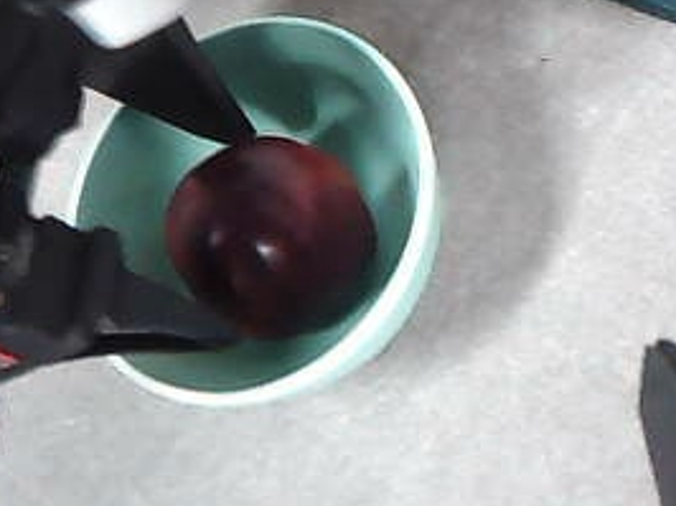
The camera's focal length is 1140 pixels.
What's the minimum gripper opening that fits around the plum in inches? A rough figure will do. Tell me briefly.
About 2 in, judging by the image.
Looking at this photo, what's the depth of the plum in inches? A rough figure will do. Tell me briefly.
Roughly 13 in.
